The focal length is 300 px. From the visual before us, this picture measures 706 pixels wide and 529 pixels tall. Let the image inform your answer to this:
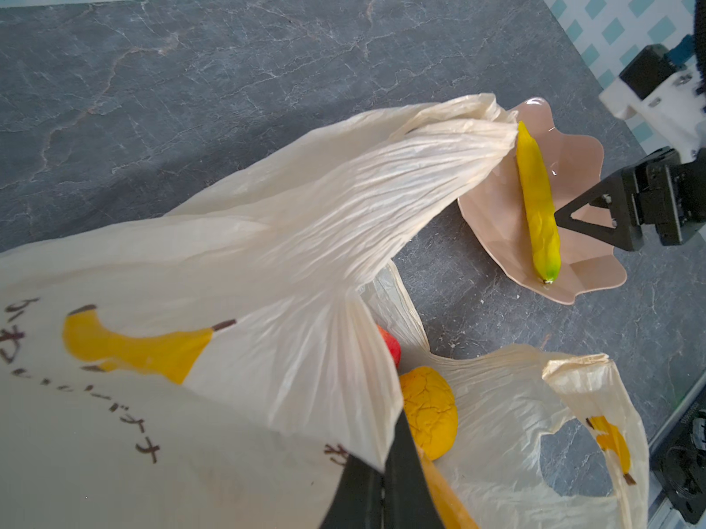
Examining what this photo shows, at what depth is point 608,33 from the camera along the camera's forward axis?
0.513 m

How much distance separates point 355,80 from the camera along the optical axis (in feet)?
1.294

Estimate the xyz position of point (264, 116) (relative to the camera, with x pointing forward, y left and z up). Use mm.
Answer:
(350, 101, 161)

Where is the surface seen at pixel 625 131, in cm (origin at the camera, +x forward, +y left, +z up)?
(50.1, -50.8, 23.2)

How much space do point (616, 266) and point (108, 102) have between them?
0.580 meters

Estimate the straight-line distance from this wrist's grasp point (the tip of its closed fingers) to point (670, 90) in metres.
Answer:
0.311

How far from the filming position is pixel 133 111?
321 millimetres

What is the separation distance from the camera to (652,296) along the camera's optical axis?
39.9 centimetres

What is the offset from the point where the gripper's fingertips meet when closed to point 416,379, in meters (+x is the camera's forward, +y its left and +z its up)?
(0.169, -0.050, -0.049)

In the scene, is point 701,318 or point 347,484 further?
point 701,318

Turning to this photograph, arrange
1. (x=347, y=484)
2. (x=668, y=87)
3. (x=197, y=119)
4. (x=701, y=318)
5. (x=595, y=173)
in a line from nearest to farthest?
(x=347, y=484) → (x=668, y=87) → (x=197, y=119) → (x=595, y=173) → (x=701, y=318)

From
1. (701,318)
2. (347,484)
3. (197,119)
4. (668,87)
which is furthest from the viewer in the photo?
(701,318)

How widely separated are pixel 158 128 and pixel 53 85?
9.8 cm

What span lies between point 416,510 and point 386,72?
0.463m

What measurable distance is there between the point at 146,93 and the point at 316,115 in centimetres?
17.7

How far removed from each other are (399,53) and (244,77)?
8.86 inches

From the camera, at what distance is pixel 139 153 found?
31.1cm

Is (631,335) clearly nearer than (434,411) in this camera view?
No

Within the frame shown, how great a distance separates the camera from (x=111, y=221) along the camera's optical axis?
288 millimetres

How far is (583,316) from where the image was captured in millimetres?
364

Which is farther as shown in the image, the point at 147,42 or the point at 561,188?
the point at 561,188

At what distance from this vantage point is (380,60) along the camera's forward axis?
414mm

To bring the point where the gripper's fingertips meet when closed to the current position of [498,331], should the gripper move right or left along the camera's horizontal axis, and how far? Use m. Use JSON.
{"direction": "right", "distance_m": 0.162}

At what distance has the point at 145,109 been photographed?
32.4 cm

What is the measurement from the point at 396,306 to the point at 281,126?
236mm

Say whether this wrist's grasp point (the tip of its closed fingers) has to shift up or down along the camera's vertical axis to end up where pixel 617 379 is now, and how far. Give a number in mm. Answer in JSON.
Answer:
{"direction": "down", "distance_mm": 22}

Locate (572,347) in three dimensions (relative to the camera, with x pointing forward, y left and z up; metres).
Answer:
(0.347, -0.274, -0.097)
